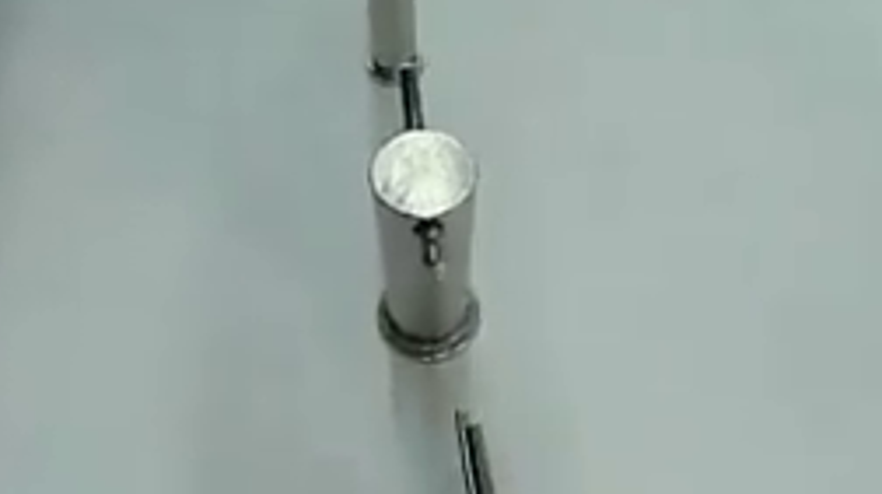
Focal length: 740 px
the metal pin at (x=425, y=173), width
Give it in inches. 0.7
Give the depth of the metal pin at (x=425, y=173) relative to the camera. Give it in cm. 13.3
